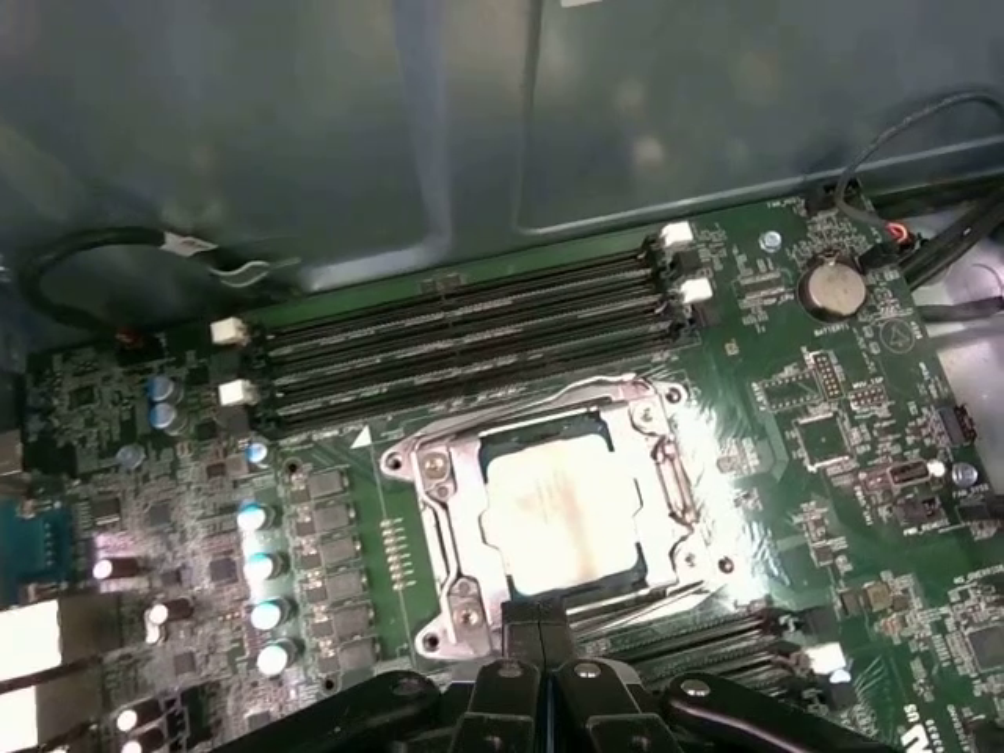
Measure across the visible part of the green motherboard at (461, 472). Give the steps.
Physical size ≈ 29.8 cm
Edges: (33, 472), (984, 474)
Size in the image = √((984 − 33)² + (474 − 472)²) = 951 px
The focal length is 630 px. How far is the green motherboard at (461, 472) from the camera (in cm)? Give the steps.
Depth = focal length × physical size ÷ size in the image = 630 × 29.8 ÷ 951 = 19.7 cm
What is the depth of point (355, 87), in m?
0.13
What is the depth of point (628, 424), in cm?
19.9
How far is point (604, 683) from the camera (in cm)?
10.6
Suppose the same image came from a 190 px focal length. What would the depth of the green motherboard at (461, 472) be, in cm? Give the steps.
Depth = focal length × physical size ÷ size in the image = 190 × 29.8 ÷ 951 = 6.0 cm
